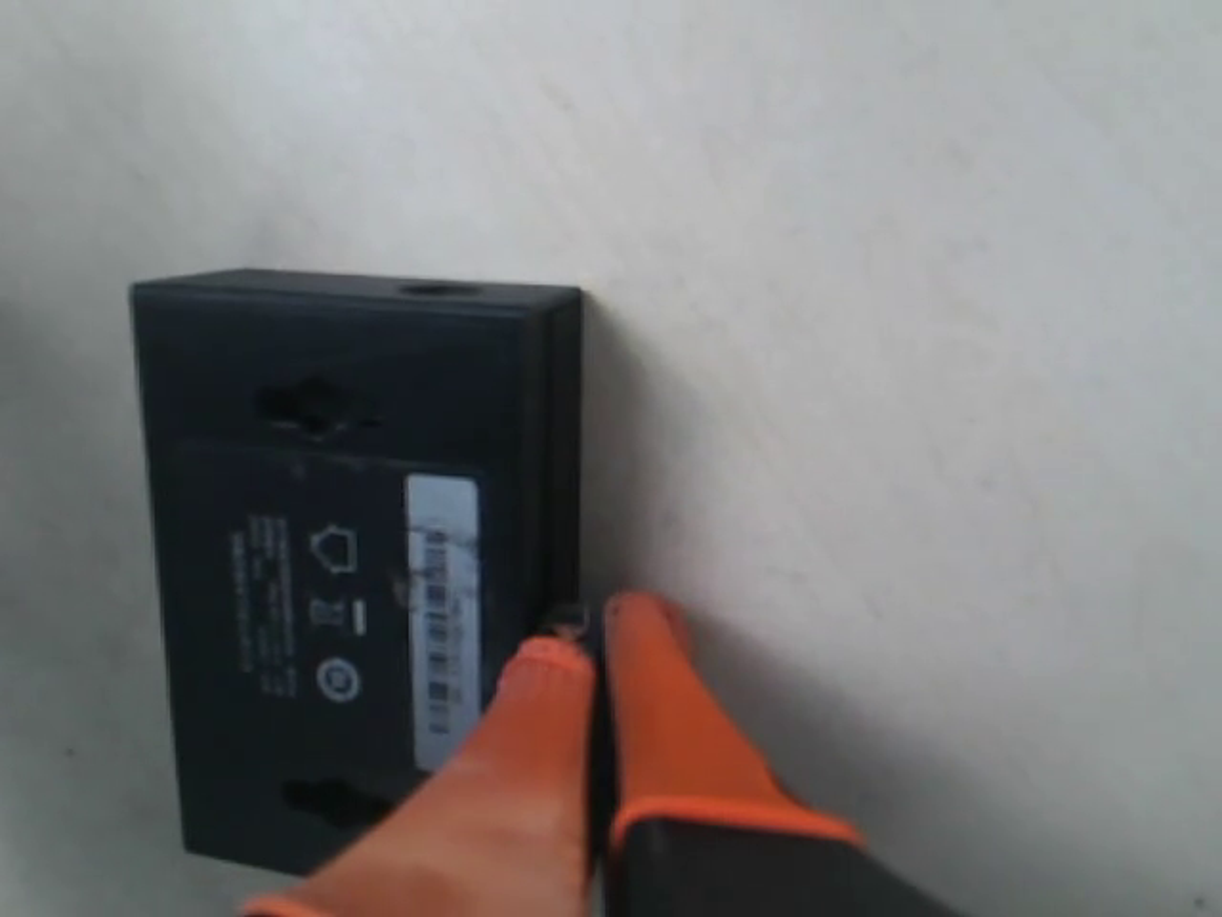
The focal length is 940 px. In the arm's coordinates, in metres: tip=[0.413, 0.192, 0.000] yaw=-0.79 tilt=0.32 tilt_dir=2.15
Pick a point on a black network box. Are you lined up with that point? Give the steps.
Black network box: at (363, 440)
Where the gripper would land: (654, 581)
Gap right in the image ≈ -0.027 m
Gap up in the image ≈ 0.031 m
Image right, in the arm's axes = (cos(yaw), sin(yaw)) = (cos(-0.79), sin(-0.79)) = (0.704, -0.710)
Image up, in the arm's axes = (-sin(yaw), cos(yaw)) = (0.710, 0.704)
Move = gap right · image right + gap up · image up = -0.027 · (0.704, -0.710) + 0.031 · (0.710, 0.704) = (0.003, 0.041) m
Target = tip + move = (0.413, 0.192) + (0.003, 0.041) = (0.416, 0.233) m
Length of the move = √(0.003² + 0.041²) = 0.041 m
Lined up (within 0.02 m)? 0.041 ≥ 0.02, so no
